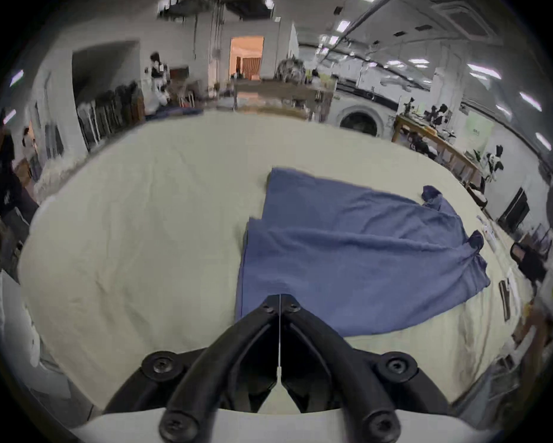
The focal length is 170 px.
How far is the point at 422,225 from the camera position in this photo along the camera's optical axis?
1.006 feet

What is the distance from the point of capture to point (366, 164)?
18.04 inches

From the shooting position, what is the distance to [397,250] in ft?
0.82

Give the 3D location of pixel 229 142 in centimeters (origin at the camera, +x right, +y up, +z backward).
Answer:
(-12.6, 21.3, -41.3)

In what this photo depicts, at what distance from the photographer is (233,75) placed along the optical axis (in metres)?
1.08

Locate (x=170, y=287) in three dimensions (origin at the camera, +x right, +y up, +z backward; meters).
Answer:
(-0.127, -0.079, -0.166)

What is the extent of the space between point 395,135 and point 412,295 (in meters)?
1.64

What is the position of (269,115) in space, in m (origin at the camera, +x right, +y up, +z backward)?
(-0.033, 0.477, -0.669)

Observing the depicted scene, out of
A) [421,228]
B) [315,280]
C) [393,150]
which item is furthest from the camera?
[393,150]

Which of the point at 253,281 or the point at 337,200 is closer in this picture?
the point at 253,281

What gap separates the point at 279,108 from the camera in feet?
4.56

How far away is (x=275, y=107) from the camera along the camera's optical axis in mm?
1398

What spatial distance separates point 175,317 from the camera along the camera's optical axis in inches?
5.77

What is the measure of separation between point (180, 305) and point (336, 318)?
184 mm

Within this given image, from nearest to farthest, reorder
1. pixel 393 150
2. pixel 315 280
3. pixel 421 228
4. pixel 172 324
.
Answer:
pixel 172 324
pixel 315 280
pixel 421 228
pixel 393 150

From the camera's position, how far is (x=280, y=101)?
156.7 cm

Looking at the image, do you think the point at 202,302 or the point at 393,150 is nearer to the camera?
the point at 202,302

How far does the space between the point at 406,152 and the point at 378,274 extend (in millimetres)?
889

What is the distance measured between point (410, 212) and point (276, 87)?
1.39 m

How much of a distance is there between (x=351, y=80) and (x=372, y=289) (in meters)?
1.42

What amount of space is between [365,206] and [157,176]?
0.43m

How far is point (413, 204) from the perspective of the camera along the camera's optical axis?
33.8 centimetres
